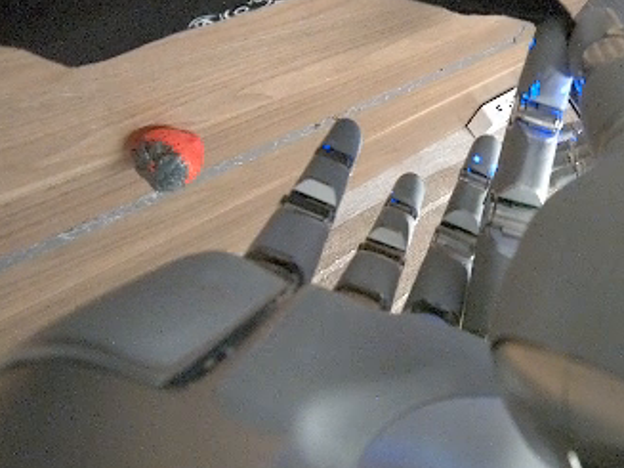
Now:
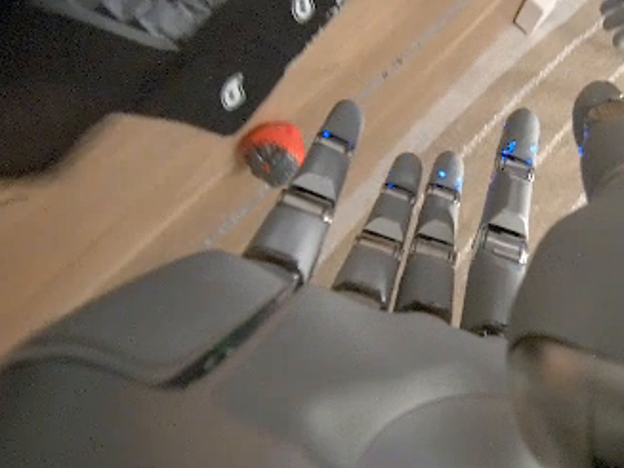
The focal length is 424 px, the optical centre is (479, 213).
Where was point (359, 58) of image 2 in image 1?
[289, 99]
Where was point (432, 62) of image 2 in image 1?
[373, 133]
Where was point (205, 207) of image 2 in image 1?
[69, 192]
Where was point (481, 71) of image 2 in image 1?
[426, 160]
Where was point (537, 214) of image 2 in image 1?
hidden
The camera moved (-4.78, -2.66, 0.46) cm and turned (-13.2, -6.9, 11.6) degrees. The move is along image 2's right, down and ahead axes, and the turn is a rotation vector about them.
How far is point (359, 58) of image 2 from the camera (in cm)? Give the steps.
In image 1: (289, 99)
Lens distortion: small, but non-square pixels can throw off triangulation
Estimated depth ~ 38.4 cm
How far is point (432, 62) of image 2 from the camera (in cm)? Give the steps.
In image 1: (373, 133)
Lens distortion: small, but non-square pixels can throw off triangulation
Estimated depth ~ 58.9 cm
